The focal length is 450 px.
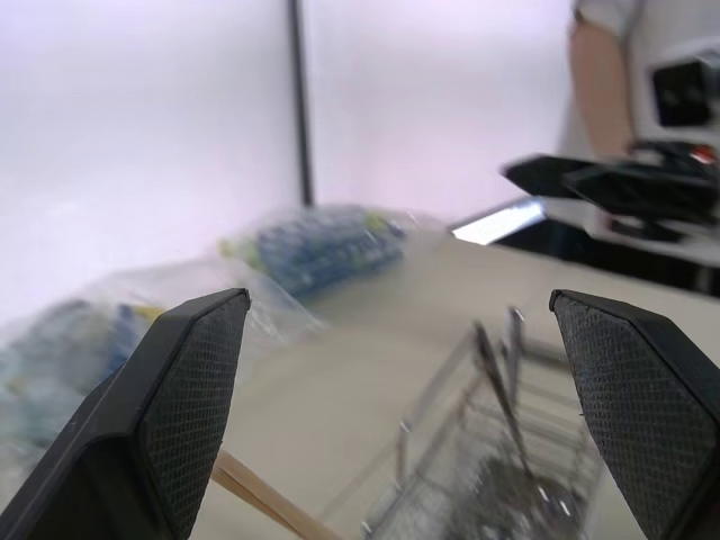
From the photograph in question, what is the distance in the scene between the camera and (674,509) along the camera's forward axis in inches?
2.48

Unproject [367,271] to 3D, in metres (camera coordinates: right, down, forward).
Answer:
(0.013, 0.000, 0.709)

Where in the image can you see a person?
[608, 79]

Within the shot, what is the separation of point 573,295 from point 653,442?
0.117 feet

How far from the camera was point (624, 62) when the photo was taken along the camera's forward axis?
27.04 inches

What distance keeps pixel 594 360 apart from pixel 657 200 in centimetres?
20.7

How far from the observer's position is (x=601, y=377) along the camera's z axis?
83mm

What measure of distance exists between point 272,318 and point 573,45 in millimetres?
648

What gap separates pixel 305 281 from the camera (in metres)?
0.62

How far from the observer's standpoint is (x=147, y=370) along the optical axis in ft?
0.21

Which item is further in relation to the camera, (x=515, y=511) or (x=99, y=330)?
(x=99, y=330)

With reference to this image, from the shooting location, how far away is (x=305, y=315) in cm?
54.9

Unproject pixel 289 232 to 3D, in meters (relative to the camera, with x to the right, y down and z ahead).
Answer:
(-0.105, -0.060, 0.678)

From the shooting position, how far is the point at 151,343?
0.07m

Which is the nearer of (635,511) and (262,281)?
(635,511)

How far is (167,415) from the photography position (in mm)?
63

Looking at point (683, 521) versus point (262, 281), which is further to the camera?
point (262, 281)

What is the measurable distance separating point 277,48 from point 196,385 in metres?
0.91
